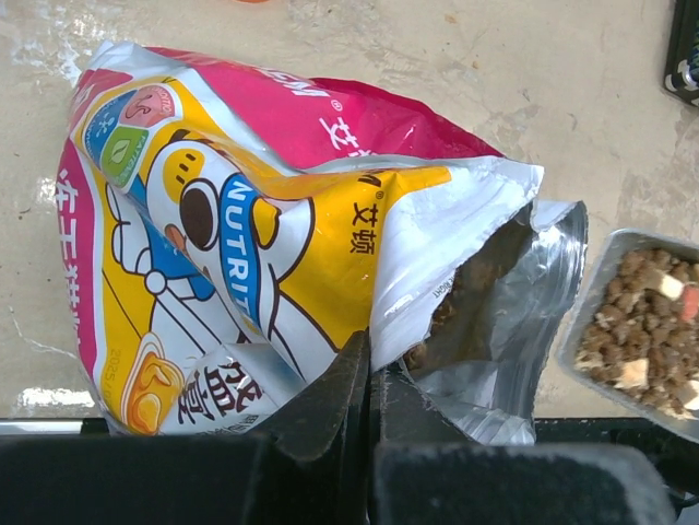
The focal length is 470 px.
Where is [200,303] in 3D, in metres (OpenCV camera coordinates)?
(-0.073, 0.020, 0.240)

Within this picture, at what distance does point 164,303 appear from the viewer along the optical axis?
256 millimetres

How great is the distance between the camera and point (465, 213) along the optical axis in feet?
0.473

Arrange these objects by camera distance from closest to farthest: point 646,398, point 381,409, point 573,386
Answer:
point 381,409
point 646,398
point 573,386

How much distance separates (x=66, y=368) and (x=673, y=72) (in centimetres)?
69.4

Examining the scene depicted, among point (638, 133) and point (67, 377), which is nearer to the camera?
point (67, 377)

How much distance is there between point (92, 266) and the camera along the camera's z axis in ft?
0.944

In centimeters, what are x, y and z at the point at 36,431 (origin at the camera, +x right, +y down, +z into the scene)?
(-22.5, 12.2, 36.1)

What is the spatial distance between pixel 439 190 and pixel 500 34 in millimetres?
414

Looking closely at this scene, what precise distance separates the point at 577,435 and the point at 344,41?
1.597ft

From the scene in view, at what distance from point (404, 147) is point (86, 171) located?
187 millimetres

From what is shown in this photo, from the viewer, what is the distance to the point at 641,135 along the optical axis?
21.19 inches

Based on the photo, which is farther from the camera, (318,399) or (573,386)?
(573,386)

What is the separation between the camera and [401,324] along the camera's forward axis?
4.88 inches

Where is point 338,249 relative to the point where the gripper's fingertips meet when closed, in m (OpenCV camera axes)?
(-0.011, -0.030, 0.001)

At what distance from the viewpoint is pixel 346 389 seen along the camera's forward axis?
0.097 m

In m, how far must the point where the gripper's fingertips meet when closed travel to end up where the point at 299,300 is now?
0.029

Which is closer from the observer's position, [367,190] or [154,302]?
[367,190]

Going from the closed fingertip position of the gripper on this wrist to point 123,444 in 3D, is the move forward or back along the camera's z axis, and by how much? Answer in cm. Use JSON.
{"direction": "back", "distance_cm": 11.3}

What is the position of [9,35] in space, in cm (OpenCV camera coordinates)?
(-23.6, -15.8, 35.3)

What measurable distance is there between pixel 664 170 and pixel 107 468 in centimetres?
67.7

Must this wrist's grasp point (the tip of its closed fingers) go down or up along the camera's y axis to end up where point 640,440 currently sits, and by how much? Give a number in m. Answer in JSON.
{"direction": "down", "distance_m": 0.193}

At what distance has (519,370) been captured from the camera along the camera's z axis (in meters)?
0.219

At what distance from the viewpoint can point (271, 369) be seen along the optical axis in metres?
0.190

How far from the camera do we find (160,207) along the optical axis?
0.700 feet

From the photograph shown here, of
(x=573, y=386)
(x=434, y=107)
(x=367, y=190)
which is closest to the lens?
(x=367, y=190)

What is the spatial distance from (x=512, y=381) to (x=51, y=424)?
0.334 m
